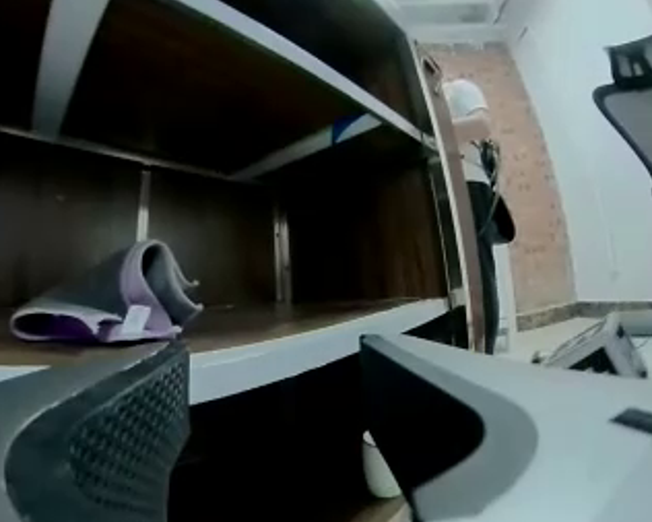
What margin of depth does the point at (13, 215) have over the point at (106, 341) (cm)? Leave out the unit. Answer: 16.2
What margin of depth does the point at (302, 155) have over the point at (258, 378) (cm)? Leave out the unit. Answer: 36.7
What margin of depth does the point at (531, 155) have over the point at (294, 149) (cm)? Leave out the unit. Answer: 182.5
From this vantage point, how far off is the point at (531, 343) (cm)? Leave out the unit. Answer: 211.6
